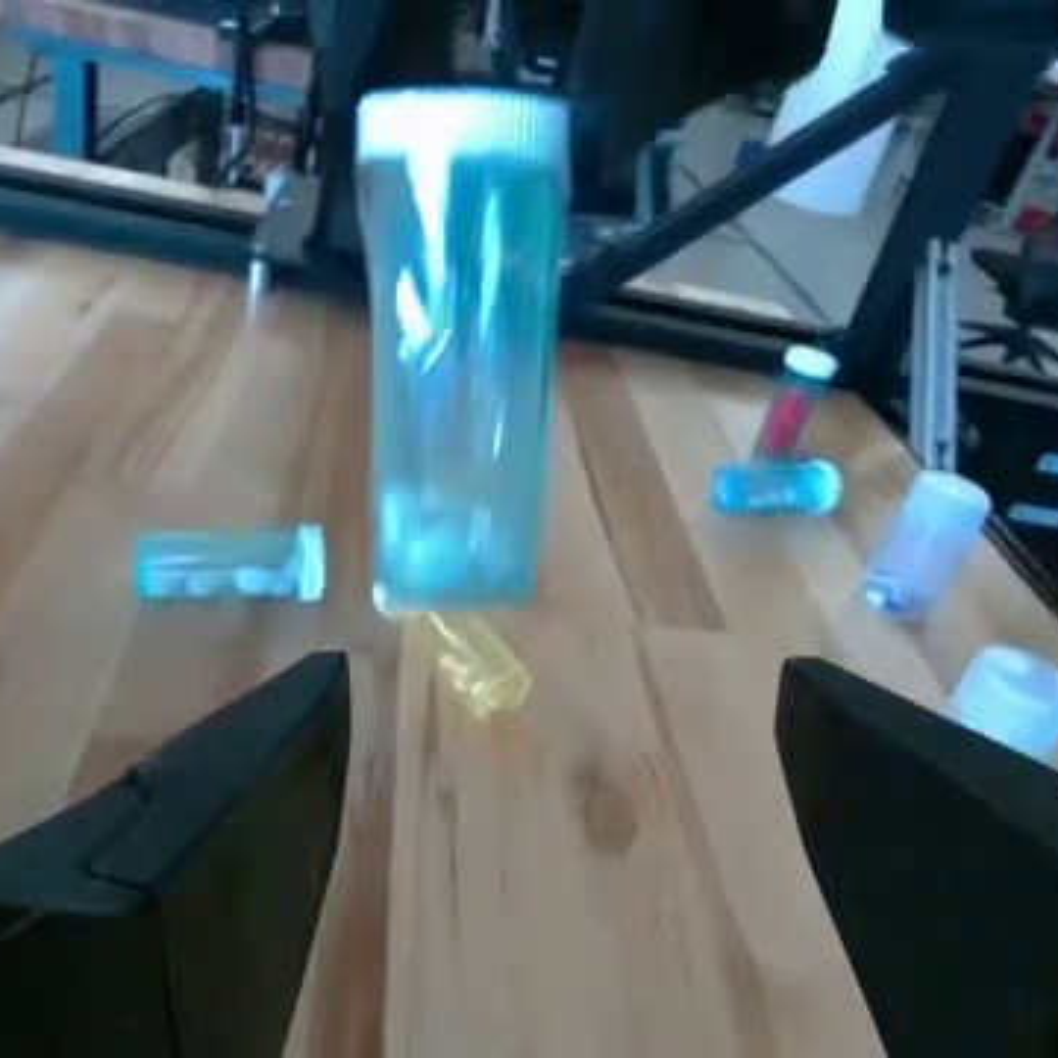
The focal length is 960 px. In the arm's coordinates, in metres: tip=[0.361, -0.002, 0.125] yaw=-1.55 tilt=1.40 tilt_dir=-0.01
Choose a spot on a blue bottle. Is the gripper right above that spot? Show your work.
Blue bottle: pixel (794, 486)
Going straight down, the gripper lands: below the picture
Gap right in the picture ~ 0.165 m
Gap up in the picture ~ 0.344 m
Picture right, in the arm's axes = (cos(yaw), sin(yaw)) = (cos(-1.55), sin(-1.55)) = (0.021, -1.000)
Picture up, in the arm's axes = (-sin(yaw), cos(yaw)) = (1.000, 0.021)
Move = gap right * picture right + gap up * picture up = 0.165 * (0.021, -1.000) + 0.344 * (1.000, 0.021) = (0.347, -0.158) m
Goal = tip + move = (0.361, -0.002) + (0.347, -0.158) = (0.708, -0.160) m
Distance to move = sqrt(0.347**2 + (-0.158)**2) = 0.381 m
Lined up (within 0.02 m)? 0.381 >= 0.02, so no
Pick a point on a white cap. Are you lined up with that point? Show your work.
White cap: pixel (806, 362)
Going straight down, the gripper lands: below the picture
Gap right in the picture ~ 0.171 m
Gap up in the picture ~ 0.405 m
Picture right, in the arm's axes = (cos(yaw), sin(yaw)) = (cos(-1.55), sin(-1.55)) = (0.021, -1.000)
Picture up, in the arm's axes = (-sin(yaw), cos(yaw)) = (1.000, 0.021)
Move = gap right * picture right + gap up * picture up = 0.171 * (0.021, -1.000) + 0.405 * (1.000, 0.021) = (0.409, -0.162) m
Goal = tip + move = (0.361, -0.002) + (0.409, -0.162) = (0.770, -0.164) m
Distance to move = sqrt(0.409**2 + (-0.162)**2) = 0.440 m
Lined up (within 0.02 m)? 0.440 >= 0.02, so no
